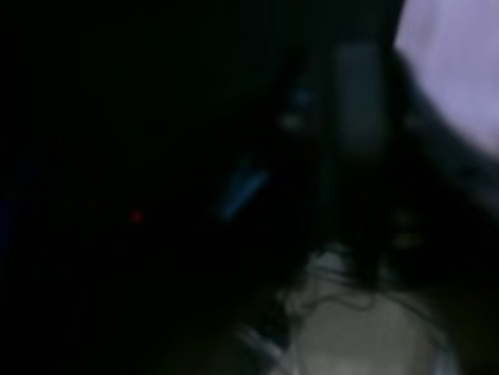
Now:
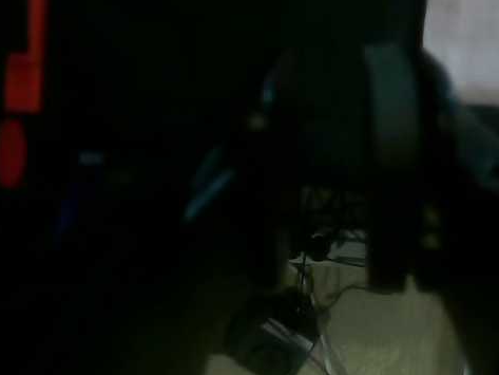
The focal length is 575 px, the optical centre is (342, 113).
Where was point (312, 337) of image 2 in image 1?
[283, 346]
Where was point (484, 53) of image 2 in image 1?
[454, 92]
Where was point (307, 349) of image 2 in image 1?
[276, 357]
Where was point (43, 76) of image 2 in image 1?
out of view
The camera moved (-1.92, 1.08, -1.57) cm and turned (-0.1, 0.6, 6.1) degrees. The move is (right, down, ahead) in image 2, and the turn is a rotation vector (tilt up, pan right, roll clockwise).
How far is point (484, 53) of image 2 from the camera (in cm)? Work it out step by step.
Same point in image 1: (454, 92)
Lens distortion: small
With the camera's turn undone = (454, 92) rotated by (0.1, -0.6, -6.1) degrees = (445, 80)
Shift in x = 445 − 484 = -39 px
Pixels from centre = 445 − 342 = 103 px
Depth = (focal length × move right − pixels from centre × move ahead) ÷ shift = (575 × (-1.92) − 103 × (-1.57)) ÷ (-39) = (-1104 − (-161.71)) ÷ (-39) = -942.29 ÷ (-39) = 24.2 cm
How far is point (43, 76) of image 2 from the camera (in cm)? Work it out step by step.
Same point in image 1: out of view, so can't triangulate
Depth by eye ≈ 21.4 cm
